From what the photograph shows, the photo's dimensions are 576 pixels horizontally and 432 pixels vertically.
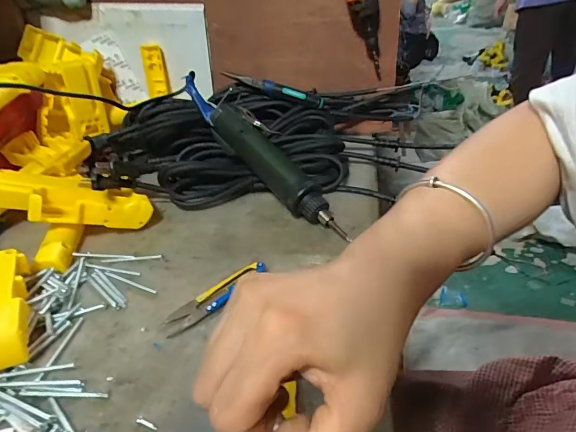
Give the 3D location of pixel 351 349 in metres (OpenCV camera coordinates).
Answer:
(0.027, 0.057, 0.170)

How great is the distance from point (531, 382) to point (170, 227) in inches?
16.19

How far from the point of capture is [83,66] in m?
0.535

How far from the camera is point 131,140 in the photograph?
1.831ft

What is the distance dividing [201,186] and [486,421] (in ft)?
1.296

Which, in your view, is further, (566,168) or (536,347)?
(536,347)

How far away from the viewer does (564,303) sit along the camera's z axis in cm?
138.3

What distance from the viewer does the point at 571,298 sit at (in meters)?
1.390

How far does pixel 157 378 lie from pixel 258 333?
162mm

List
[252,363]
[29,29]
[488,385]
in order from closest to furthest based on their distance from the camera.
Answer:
[252,363] < [488,385] < [29,29]

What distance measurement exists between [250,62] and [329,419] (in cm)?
57.7

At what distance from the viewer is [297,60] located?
62.0 centimetres

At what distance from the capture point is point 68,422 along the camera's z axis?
0.841 ft

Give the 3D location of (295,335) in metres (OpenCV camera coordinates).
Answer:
(0.003, 0.049, 0.162)

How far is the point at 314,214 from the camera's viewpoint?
41.9 cm

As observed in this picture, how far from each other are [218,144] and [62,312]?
277 mm

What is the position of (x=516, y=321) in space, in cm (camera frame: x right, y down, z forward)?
(73.5, 34.1, 128.3)

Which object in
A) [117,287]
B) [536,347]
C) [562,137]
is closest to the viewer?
[562,137]

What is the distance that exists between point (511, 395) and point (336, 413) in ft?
1.055

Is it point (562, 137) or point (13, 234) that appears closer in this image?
point (562, 137)

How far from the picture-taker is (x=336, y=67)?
0.629 meters

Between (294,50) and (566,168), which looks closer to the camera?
(566,168)

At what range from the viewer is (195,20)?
57.3 centimetres
